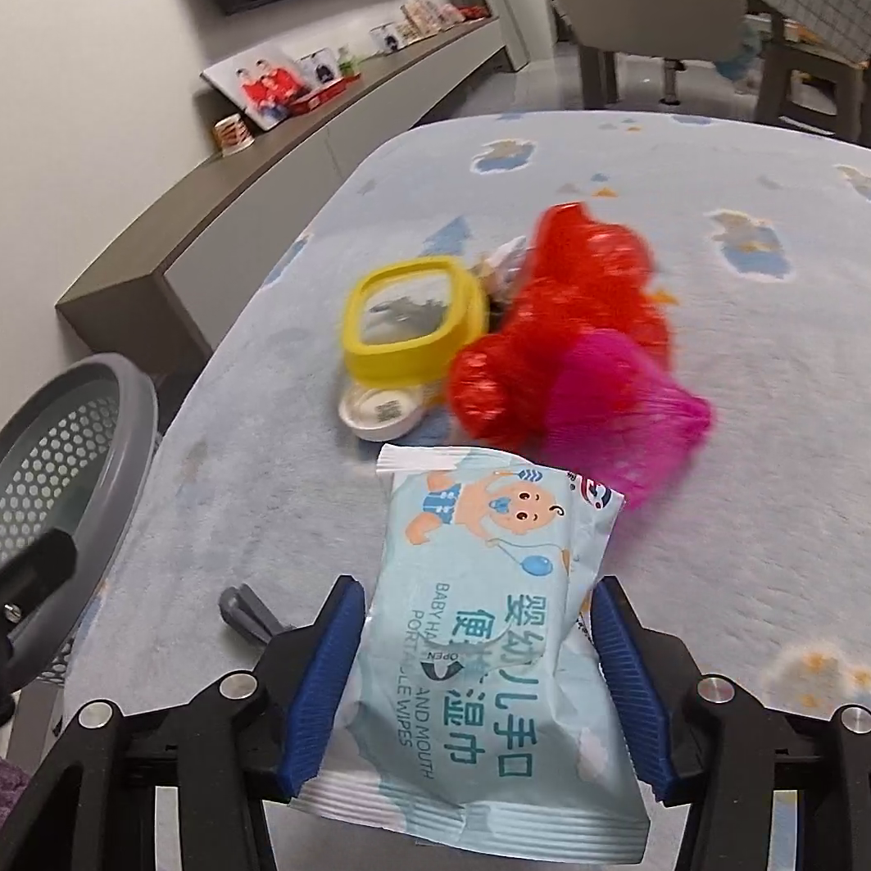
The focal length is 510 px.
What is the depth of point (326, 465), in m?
0.225
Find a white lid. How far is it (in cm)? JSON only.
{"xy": [371, 413], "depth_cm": 23.5}
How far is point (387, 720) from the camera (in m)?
0.087
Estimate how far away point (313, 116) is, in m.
0.865
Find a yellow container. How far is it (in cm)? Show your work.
Location: (412, 313)
Edge pixels: (342, 327), (487, 317)
Size in the image = sqrt((487 - 342)^2 + (327 - 317)^2) = 145 px
Actual size ≈ 6.9 cm
Depth = focal length * actual size / size in the image = 510 * 6.9 / 145 = 24.3 cm
